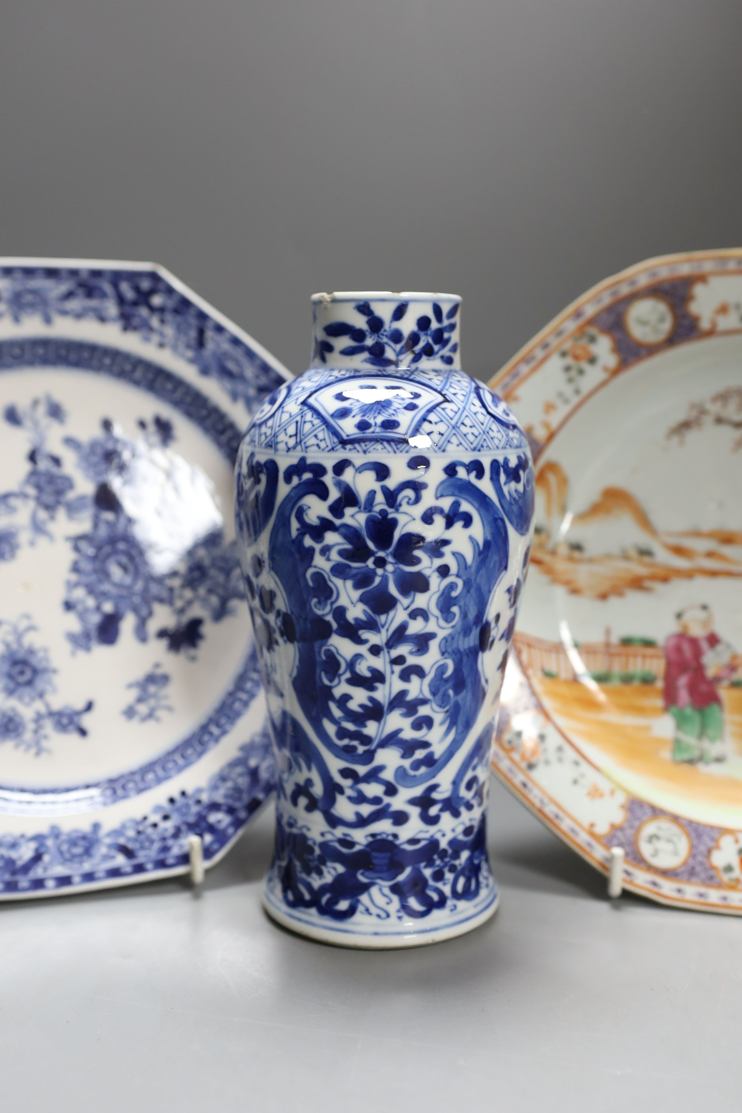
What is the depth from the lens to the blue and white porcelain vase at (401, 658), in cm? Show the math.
Edge pixels: (385, 292), (385, 946)
Real size across the line of sight ~ 20.7 cm
Size in the image = 946 - 292 = 654 px
Focal length ~ 1730 px
Distance = focal length * real size / size in the image = 1730 * 20.7 / 654 = 54.8 cm
